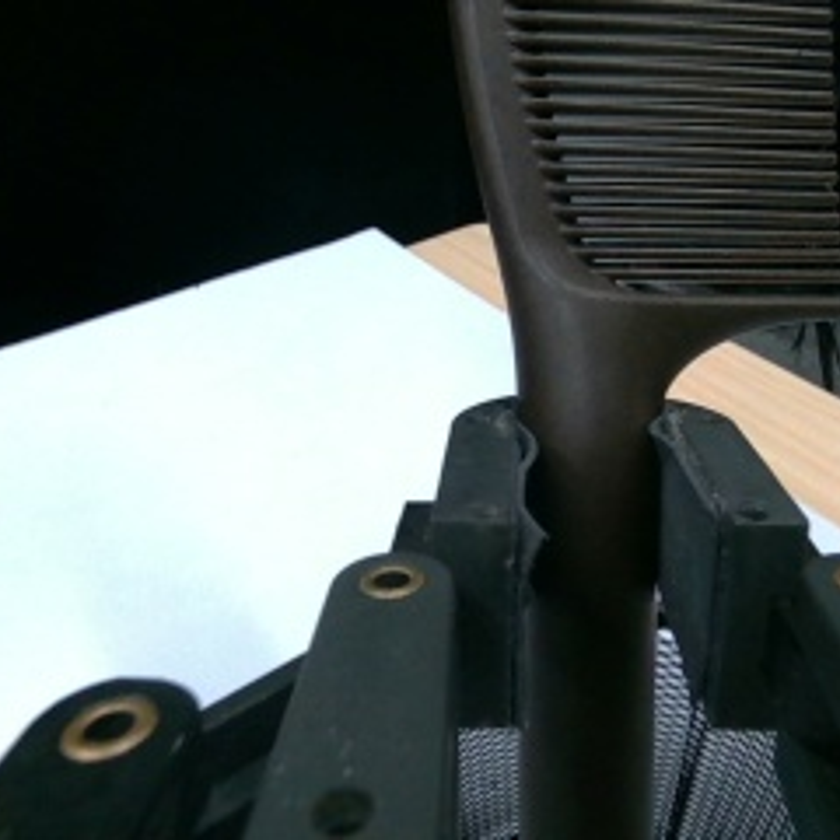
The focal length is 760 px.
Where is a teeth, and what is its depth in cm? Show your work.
Position in the image: (677, 89)
Edge pixels: (537, 147), (834, 147)
Apparent size = 834 - 537 = 297 px
Physical size ~ 4.0 cm
Distance = focal length * physical size / apparent size = 760 * 4.0 / 297 = 10.2 cm
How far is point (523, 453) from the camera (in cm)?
9.7
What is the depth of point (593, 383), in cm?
9.7
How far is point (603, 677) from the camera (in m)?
0.10
